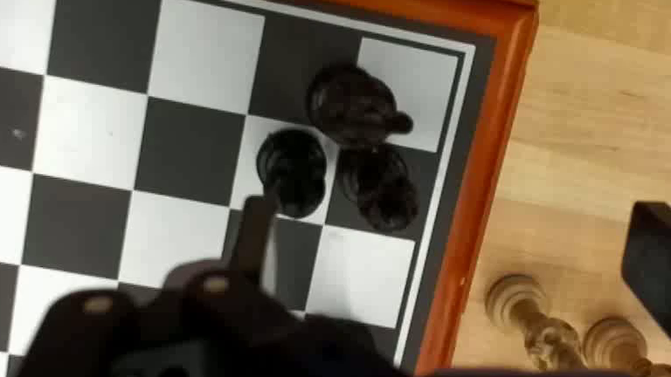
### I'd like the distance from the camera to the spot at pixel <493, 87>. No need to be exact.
264 mm

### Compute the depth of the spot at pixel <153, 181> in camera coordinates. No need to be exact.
260 mm

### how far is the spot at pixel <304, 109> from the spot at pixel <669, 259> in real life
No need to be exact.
152 mm

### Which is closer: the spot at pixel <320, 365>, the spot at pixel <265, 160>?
the spot at pixel <320, 365>

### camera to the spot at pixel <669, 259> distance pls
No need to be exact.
141 mm

